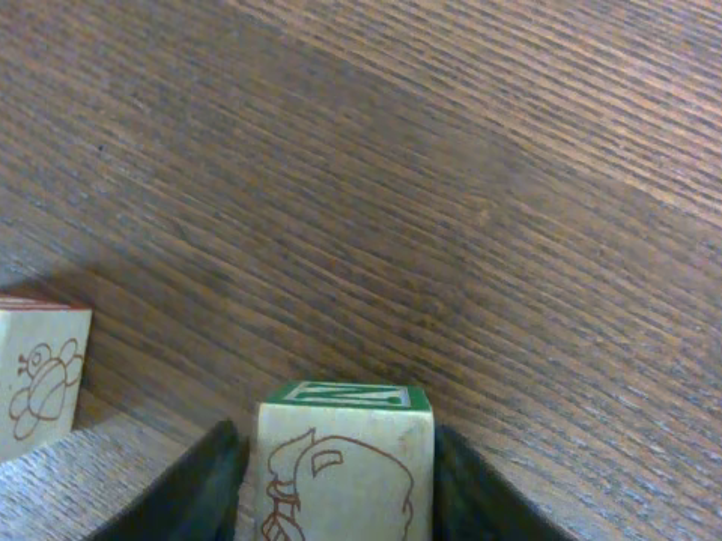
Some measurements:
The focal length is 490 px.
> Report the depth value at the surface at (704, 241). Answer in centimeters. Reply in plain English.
The distance between the camera and the surface at (704, 241) comes out to 11.1 centimeters.
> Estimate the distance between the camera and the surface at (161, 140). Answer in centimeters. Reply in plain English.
The surface at (161, 140) is at a depth of 11.8 centimeters.
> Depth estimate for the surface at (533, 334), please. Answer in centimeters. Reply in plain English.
The image puts the surface at (533, 334) at a depth of 11.1 centimeters.
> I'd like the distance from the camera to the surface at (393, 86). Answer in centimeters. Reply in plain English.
The camera is separated from the surface at (393, 86) by 11.7 centimeters.
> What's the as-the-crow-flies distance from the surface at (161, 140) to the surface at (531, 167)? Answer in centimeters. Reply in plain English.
The segment joining the surface at (161, 140) and the surface at (531, 167) has a length of 8.9 centimeters.
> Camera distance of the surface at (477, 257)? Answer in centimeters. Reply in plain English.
The range from the camera to the surface at (477, 257) is 11.3 centimeters.
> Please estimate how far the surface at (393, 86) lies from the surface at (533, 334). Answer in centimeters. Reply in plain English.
Going straight from the surface at (393, 86) to the surface at (533, 334) covers 6.6 centimeters.
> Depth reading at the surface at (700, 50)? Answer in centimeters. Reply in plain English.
The z-distance from the camera to the surface at (700, 50) is 11.4 centimeters.
